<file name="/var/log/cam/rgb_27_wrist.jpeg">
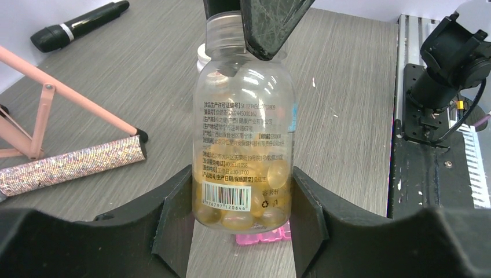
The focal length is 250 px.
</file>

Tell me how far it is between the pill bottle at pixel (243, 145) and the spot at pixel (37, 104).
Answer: 0.52 meters
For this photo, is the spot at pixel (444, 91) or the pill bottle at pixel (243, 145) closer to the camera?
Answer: the pill bottle at pixel (243, 145)
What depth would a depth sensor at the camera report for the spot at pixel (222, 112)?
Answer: 0.10 meters
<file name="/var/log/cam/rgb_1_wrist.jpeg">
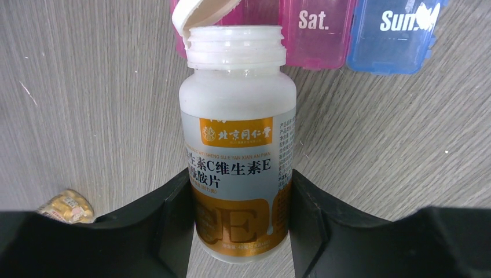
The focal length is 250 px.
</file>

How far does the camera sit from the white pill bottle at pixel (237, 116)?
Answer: 0.09 meters
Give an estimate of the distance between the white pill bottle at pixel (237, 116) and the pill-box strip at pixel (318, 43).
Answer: 0.05 meters
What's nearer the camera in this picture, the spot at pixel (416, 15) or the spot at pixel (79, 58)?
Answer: the spot at pixel (416, 15)
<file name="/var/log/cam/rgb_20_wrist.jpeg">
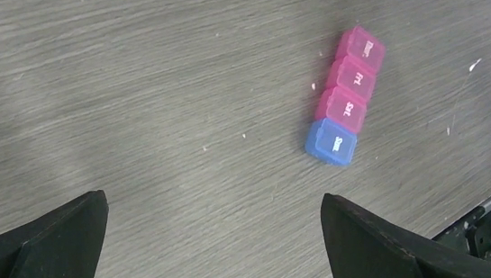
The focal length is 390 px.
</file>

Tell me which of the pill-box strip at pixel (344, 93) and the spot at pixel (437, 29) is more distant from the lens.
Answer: the spot at pixel (437, 29)
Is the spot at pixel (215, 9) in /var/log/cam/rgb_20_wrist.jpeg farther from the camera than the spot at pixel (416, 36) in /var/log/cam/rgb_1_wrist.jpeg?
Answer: yep
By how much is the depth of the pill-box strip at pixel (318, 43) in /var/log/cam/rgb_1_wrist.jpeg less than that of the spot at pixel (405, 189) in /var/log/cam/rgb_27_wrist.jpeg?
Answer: 0.26 meters
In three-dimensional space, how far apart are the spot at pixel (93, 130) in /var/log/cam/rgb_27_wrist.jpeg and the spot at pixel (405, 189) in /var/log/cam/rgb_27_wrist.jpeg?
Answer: 0.51 meters
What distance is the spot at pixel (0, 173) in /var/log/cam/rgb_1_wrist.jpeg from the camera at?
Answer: 0.37 meters
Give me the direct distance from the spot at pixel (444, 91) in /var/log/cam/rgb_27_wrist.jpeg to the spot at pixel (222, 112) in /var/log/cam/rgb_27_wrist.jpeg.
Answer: 0.45 meters
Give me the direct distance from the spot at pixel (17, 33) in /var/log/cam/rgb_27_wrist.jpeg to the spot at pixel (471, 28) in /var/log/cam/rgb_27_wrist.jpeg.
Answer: 0.78 meters
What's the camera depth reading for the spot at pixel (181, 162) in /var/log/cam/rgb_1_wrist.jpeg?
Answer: 0.21 meters
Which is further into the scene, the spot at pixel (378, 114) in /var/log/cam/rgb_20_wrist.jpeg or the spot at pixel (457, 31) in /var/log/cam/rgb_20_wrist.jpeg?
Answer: the spot at pixel (457, 31) in /var/log/cam/rgb_20_wrist.jpeg
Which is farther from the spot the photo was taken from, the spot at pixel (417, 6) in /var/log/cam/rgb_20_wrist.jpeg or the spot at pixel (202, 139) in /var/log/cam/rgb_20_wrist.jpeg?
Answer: the spot at pixel (417, 6) in /var/log/cam/rgb_20_wrist.jpeg
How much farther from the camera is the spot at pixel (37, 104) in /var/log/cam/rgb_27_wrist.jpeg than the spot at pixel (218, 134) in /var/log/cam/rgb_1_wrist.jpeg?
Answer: 0.37 meters
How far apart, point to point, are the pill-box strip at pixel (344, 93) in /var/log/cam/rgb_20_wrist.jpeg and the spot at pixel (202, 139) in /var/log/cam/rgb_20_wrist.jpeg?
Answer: 0.13 meters
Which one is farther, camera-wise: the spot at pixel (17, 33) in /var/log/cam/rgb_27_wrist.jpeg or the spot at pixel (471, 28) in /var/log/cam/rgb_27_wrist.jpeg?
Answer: the spot at pixel (17, 33) in /var/log/cam/rgb_27_wrist.jpeg
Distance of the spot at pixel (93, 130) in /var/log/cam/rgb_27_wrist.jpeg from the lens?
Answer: 0.42 meters
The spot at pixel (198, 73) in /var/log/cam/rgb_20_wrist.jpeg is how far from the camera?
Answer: 0.28 meters
